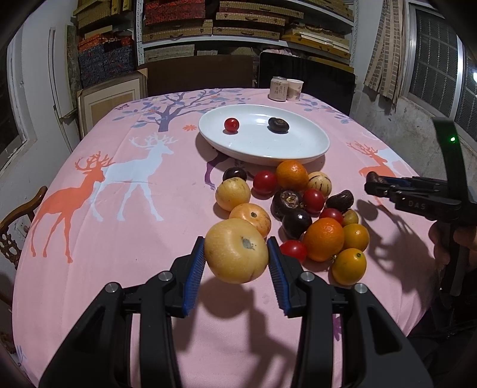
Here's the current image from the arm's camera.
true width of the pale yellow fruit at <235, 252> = 38 mm
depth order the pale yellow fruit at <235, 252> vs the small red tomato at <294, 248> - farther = the small red tomato
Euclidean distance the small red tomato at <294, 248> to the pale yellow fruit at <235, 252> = 80 mm
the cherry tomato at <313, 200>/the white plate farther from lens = the white plate
